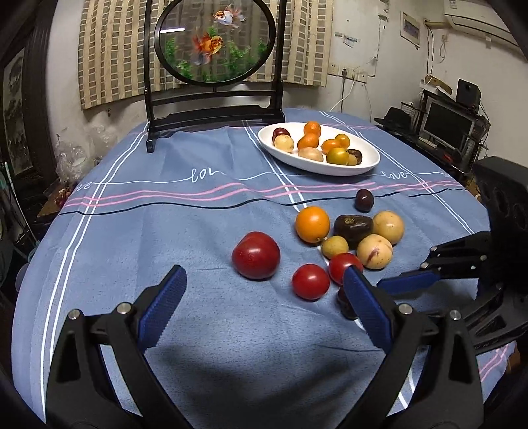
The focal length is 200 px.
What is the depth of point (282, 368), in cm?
11.1
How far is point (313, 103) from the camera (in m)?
1.14
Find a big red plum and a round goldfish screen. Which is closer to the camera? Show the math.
Big red plum: pixel (256, 255), depth ≈ 15.9 cm
Round goldfish screen: pixel (214, 43), depth ≈ 35.6 cm
Depths: 15.9 < 35.6
Closer: big red plum
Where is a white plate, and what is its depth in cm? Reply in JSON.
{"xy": [366, 167], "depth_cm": 29.8}
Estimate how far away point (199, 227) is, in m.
0.22
